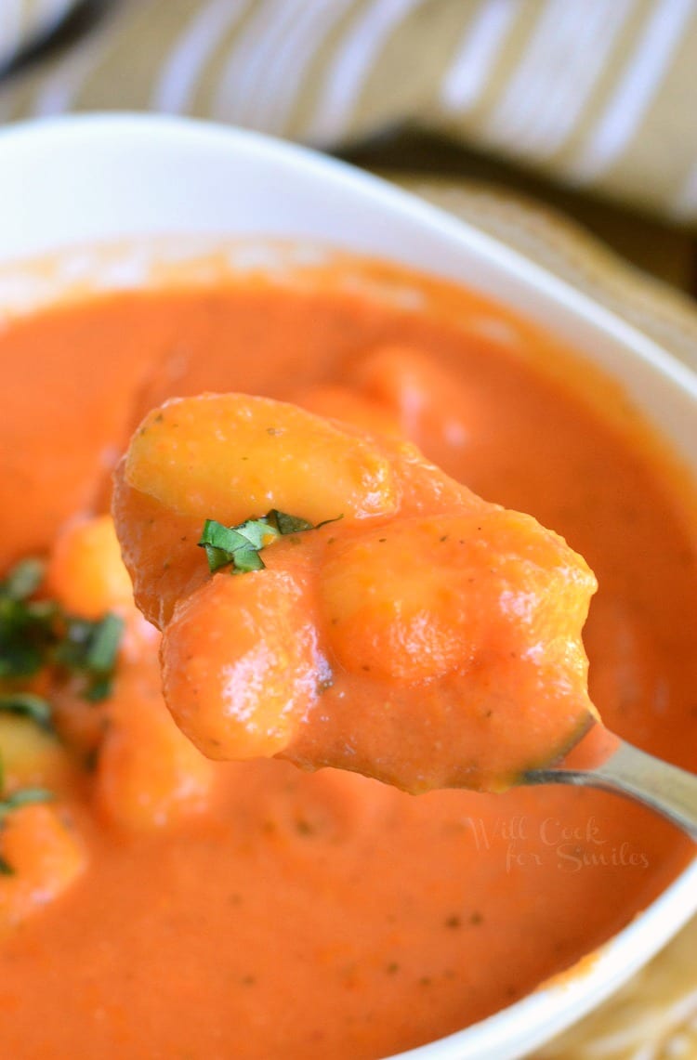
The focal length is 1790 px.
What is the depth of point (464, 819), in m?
0.255
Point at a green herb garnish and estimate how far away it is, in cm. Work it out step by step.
Pixel: (248, 540)
Edges: (206, 554), (339, 516)
Size in pixels = sqrt((339 - 206)^2 + (554 - 516)^2) = 138 px
Real size: about 1.5 cm
Depth = focal length * real size / size in pixels = 1790 * 1.5 / 138 = 19.5 cm
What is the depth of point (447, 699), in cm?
19.1
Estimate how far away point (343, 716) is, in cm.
19.3
